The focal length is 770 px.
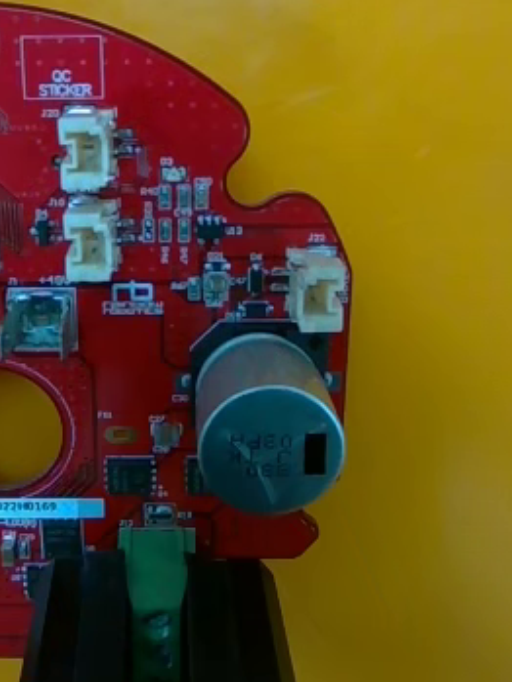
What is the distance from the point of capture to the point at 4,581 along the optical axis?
108 mm

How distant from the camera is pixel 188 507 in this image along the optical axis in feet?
0.350

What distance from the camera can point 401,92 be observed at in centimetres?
10.4

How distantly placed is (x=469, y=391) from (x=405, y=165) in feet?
0.113

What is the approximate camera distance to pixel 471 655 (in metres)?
0.130

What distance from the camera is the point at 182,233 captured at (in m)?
0.092

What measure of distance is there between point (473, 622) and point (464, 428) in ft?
0.102

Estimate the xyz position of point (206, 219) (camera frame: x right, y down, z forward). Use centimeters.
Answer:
(-0.6, -1.5, 9.2)

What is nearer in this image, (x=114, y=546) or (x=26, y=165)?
(x=26, y=165)

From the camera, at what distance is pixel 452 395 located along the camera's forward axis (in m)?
0.117

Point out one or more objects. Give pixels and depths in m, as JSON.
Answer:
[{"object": "round red circuit board", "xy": [129, 376], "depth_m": 0.099}]

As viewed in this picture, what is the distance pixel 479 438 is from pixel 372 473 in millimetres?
16

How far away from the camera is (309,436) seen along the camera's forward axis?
0.089m

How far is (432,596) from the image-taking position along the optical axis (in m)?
0.127

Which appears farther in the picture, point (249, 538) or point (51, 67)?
point (249, 538)

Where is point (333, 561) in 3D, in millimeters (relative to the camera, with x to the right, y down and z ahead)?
(11, 33, 124)
